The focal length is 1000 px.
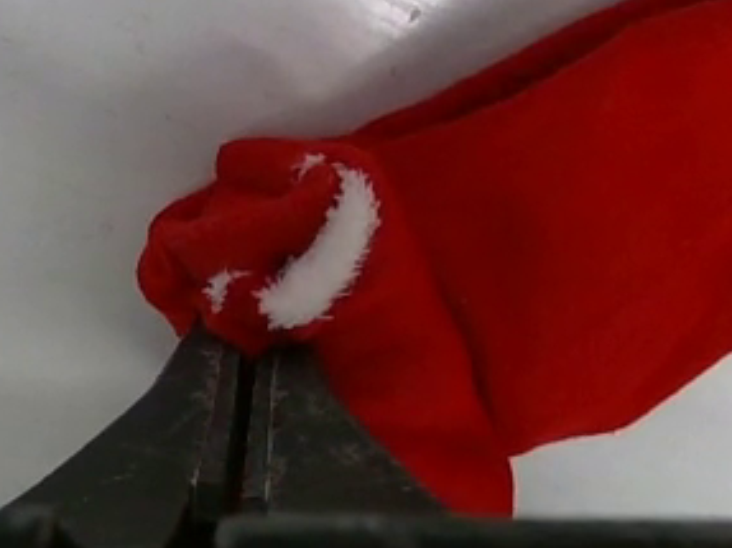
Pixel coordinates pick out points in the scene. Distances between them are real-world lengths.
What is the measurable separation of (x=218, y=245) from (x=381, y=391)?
0.04 m

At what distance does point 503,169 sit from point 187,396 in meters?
0.06

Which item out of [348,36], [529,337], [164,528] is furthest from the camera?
[529,337]

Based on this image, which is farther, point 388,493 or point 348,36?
point 348,36

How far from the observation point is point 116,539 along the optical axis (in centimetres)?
7.0

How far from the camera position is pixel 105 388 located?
0.18m

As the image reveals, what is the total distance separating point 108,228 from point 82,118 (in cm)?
2.0

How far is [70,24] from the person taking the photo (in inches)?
5.13

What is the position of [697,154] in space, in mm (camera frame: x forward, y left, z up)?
(150, -49, 18)

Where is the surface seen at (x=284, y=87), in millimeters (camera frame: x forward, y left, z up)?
(141, 12, 27)

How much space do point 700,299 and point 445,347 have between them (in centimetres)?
4.5

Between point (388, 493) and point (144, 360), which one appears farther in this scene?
point (144, 360)

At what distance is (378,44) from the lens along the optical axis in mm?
139

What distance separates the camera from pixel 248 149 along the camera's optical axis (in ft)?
0.47

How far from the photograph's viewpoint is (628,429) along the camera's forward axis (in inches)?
7.97

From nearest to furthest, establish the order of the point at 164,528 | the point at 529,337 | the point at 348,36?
the point at 164,528 → the point at 348,36 → the point at 529,337

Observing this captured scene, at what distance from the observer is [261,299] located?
130 mm

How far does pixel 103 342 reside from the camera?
0.17m

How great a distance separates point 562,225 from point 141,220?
65 millimetres

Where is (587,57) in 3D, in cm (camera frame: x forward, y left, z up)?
(13.9, -3.0, 3.0)

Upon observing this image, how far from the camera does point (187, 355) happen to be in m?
0.12

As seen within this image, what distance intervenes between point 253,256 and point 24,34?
0.04 m
